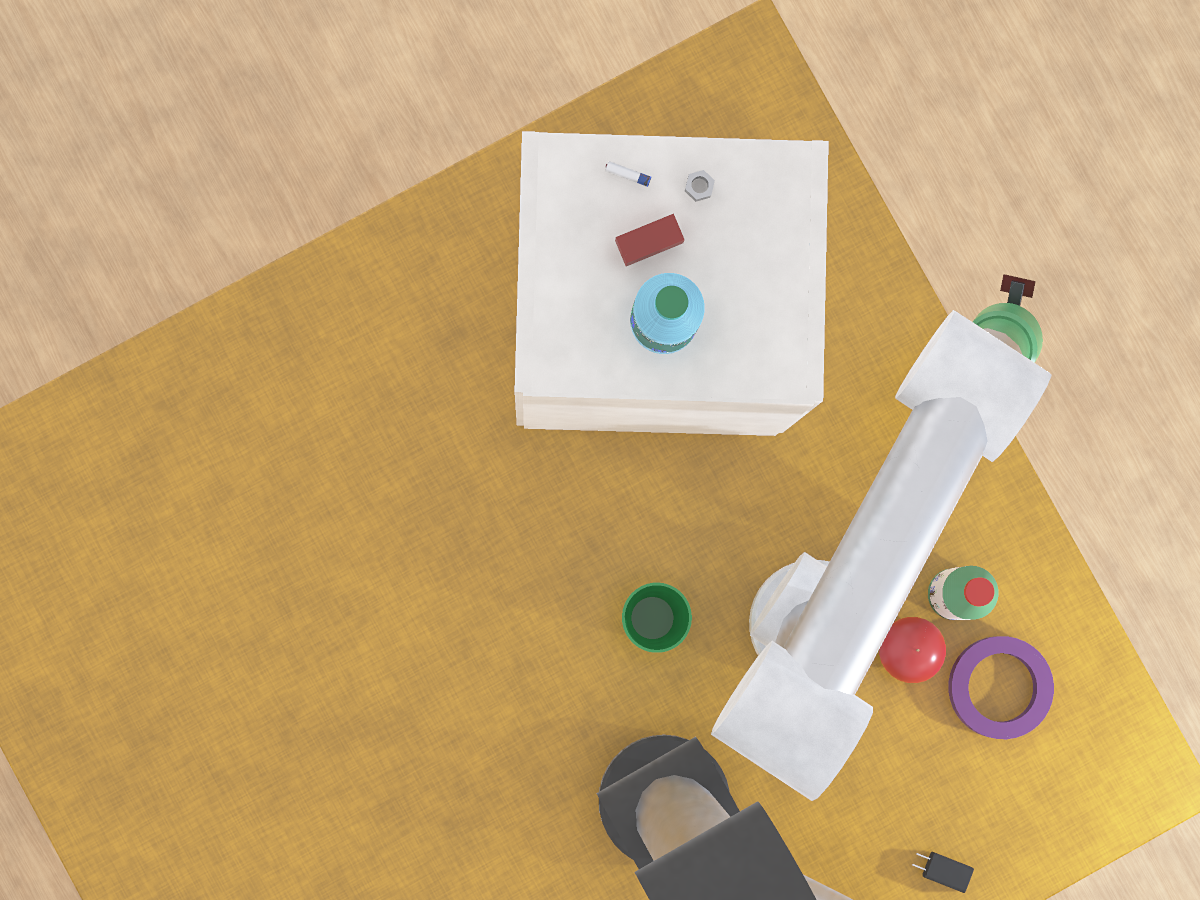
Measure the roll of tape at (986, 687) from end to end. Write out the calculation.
True size ≈ 11.6 cm
Edges: (948, 687), (1053, 687)
Size in pixels = 1053 - 948 = 105 px
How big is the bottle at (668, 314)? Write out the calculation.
True size ≈ 6.2 cm
Edges: (636, 298), (697, 328)
Size in pixels = √((697 - 636)² + (328 - 298)²) = 68 px
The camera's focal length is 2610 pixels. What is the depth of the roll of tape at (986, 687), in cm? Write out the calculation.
Depth = focal length × true size / size in pixels = 2610 × 11.6 / 105 = 288.3 cm
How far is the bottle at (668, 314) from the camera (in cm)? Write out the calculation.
Depth = focal length × true size / size in pixels = 2610 × 6.2 / 68 = 238.0 cm
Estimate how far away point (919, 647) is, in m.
2.822
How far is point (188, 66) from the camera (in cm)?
366.1
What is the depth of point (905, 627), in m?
2.832
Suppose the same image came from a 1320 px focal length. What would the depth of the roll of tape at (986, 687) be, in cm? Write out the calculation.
Depth = focal length × true size / size in pixels = 1320 × 11.6 / 105 = 145.8 cm
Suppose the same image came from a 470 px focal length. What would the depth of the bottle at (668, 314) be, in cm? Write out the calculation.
Depth = focal length × true size / size in pixels = 470 × 6.2 / 68 = 42.9 cm
